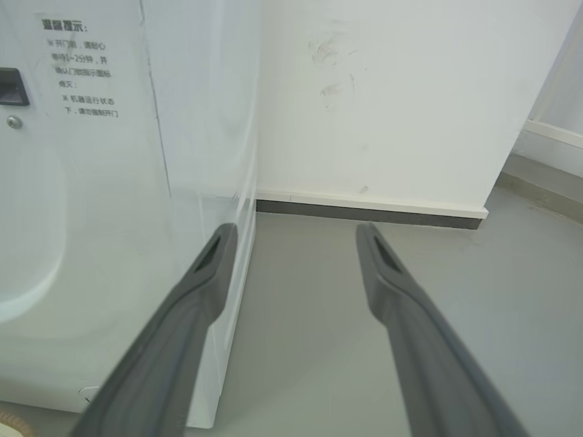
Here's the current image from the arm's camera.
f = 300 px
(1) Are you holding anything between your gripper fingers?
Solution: No, there is nothing between them.
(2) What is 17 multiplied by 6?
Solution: 17 multiplied by 6 is 102.
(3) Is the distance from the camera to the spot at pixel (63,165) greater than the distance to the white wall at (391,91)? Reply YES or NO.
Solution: NO.
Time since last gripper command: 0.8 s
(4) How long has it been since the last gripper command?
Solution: 0.8 s
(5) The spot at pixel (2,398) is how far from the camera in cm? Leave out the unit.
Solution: 40.9
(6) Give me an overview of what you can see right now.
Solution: A glossy white machine with Chinese text printed on its front stands on the left. Behind it is a white surface with some smudges, above a smooth grey floor. My two dark grey gripper fingers reach in from the bottom, held apart.
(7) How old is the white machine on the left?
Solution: I can't tell from the photo.
